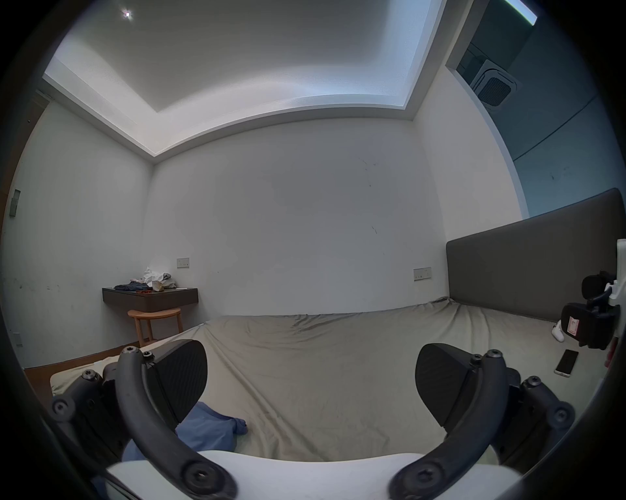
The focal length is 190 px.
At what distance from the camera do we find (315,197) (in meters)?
1.51

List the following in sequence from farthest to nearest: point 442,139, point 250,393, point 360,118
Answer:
point 360,118 > point 442,139 > point 250,393

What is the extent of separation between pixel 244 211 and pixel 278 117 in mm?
1023

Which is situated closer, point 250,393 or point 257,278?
point 250,393

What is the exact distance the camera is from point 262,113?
149.2cm

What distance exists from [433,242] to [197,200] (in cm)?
226.5

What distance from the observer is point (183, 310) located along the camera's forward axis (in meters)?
1.51

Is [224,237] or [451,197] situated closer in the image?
[451,197]

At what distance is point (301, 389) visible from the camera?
1.521 ft

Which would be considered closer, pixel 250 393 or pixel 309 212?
pixel 250 393

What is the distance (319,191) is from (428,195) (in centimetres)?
99.0

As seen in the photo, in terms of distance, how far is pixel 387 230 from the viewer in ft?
4.68

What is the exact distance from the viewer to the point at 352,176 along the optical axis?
149.7 cm

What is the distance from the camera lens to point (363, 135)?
1.53 m

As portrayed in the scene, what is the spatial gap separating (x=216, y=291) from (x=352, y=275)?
3.911ft

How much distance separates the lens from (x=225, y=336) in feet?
3.10

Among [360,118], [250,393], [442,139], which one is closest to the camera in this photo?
[250,393]

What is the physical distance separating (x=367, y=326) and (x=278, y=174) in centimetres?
140.9

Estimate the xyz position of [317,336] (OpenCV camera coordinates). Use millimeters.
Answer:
(22, 465, 939)

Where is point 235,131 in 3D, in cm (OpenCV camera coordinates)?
(-83.9, -129.3, 162.1)

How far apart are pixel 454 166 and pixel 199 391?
5.692 ft

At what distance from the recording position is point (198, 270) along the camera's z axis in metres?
1.53

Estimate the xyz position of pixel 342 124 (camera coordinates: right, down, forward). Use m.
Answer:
(0.295, -1.262, 1.565)
